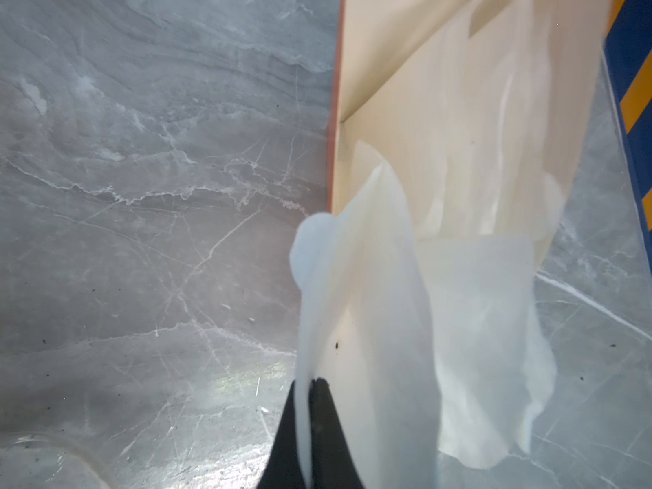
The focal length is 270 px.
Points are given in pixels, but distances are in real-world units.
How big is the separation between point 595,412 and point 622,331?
0.056 m

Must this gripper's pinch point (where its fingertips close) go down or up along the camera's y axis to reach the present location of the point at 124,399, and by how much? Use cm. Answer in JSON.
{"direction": "down", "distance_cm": 4.2}

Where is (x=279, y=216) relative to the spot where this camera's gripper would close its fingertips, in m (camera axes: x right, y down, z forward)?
(-0.025, -0.065, 0.082)

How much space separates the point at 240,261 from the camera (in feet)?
0.572

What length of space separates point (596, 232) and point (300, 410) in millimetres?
237

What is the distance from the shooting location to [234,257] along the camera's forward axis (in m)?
0.174

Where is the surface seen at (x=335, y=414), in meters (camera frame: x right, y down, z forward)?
(0.002, 0.044, 0.077)

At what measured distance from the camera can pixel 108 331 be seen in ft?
0.545

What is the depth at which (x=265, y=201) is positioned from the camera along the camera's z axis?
176mm

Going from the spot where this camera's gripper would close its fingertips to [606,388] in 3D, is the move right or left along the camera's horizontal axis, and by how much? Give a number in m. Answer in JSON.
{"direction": "right", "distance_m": 0.198}

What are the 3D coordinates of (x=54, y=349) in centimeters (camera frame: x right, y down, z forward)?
(-16.7, 6.0, 16.3)

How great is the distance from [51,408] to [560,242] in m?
0.345

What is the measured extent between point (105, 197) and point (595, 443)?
1.180 feet

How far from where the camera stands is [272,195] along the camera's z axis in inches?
6.95

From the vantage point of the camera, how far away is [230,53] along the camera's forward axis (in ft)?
0.570

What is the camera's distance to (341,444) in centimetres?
6.7

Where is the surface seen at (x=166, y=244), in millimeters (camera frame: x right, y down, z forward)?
(-102, 0, 170)

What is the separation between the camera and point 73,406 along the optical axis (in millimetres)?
164

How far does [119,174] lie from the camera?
167 mm

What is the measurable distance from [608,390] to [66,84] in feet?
1.336

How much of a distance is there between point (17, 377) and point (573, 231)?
372mm

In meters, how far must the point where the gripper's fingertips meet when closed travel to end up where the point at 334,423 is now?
0.023
